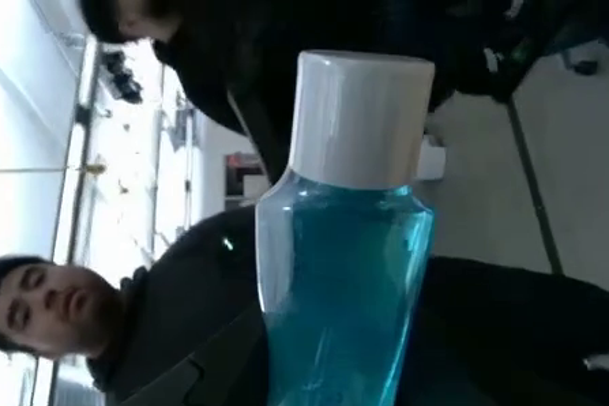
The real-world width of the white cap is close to 2.1cm.
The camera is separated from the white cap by 6.6cm.
